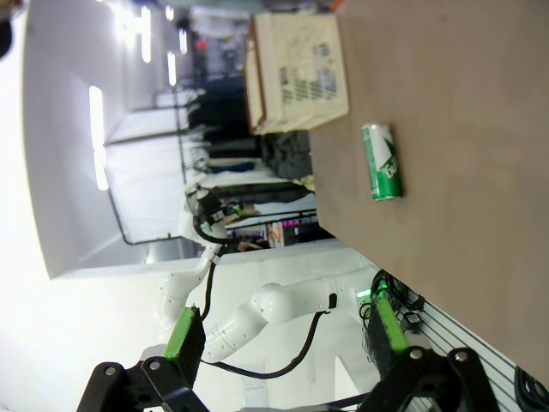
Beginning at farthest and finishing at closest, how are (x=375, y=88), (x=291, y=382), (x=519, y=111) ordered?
(x=291, y=382)
(x=375, y=88)
(x=519, y=111)

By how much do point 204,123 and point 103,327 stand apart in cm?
136.1

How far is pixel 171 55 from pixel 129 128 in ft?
2.48

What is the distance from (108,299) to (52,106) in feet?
5.35

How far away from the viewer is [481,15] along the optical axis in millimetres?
240

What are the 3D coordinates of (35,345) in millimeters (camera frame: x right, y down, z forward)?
(-1663, 905, 1553)

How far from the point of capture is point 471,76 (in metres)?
0.29

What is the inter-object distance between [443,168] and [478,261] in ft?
0.44

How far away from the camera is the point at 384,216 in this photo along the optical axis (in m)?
0.58

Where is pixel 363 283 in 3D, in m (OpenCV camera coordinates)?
(0.248, 0.202, 0.866)

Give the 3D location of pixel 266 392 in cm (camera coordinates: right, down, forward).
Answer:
(-6.4, 101.8, 158.2)

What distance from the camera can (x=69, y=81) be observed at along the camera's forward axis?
2156 millimetres

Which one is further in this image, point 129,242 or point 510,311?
point 129,242

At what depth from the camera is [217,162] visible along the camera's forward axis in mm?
1853

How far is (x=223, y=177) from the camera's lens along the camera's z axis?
180.4 cm

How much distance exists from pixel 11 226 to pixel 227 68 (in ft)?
6.83

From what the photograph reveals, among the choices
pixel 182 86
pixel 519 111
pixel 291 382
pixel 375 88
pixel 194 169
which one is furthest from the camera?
pixel 182 86

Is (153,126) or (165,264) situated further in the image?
(153,126)

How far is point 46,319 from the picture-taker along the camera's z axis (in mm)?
1528

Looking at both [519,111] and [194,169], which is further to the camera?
[194,169]

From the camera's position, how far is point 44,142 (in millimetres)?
1783

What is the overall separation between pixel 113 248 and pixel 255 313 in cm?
196.6

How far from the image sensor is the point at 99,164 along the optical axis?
2298 millimetres
